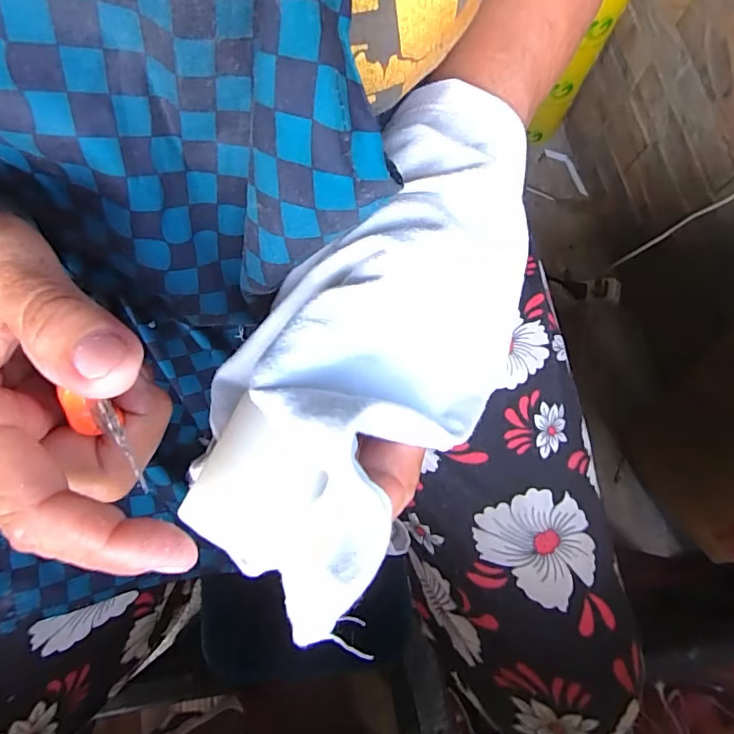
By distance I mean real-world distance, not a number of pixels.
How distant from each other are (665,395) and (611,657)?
61.6 cm

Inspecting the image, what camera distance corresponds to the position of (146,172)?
0.573ft

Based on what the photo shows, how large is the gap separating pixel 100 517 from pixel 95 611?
0.200 meters

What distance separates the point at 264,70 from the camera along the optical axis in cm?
12.8

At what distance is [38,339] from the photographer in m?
0.124

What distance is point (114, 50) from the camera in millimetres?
154

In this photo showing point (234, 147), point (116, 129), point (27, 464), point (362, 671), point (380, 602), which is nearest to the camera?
point (27, 464)

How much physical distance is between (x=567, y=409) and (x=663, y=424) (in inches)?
22.55

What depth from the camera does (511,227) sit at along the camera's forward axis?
18.1 centimetres

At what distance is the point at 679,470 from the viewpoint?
29.34 inches

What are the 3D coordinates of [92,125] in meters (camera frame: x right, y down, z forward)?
(-0.086, -0.076, 0.157)

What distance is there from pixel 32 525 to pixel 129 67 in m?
0.140

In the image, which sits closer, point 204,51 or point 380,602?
point 204,51

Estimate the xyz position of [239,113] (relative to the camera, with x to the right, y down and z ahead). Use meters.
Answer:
(-0.046, -0.090, 0.178)

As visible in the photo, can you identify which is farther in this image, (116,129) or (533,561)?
(533,561)

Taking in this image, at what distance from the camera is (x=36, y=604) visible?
0.879 feet

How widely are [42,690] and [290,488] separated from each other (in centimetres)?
24.9

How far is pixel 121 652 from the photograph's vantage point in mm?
317

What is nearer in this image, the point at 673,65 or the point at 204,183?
the point at 204,183

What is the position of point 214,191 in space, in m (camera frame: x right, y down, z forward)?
(-0.060, -0.069, 0.197)

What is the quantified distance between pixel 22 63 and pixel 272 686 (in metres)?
0.619

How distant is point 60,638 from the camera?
0.277 m

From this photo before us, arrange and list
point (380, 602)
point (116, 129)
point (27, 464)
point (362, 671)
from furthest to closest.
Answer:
point (380, 602), point (362, 671), point (116, 129), point (27, 464)
